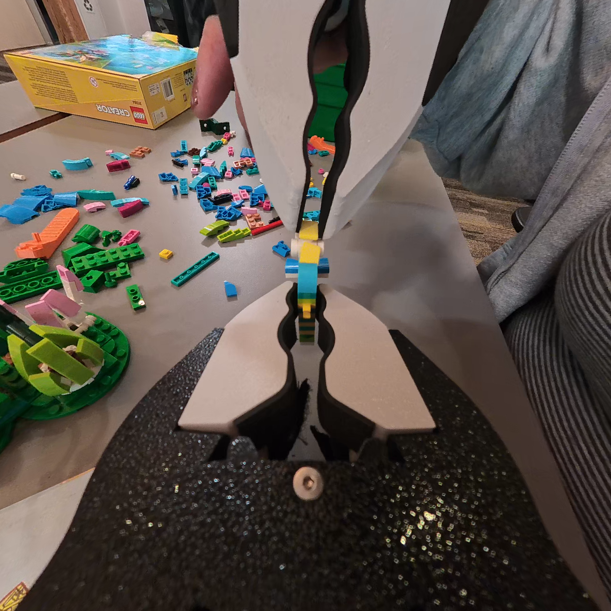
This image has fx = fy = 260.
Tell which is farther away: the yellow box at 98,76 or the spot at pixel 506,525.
The yellow box at 98,76.

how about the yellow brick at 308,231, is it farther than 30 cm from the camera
Nope.

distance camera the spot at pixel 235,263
23 cm.

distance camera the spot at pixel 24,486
12 cm.

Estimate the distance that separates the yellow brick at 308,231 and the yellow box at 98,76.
47 cm.

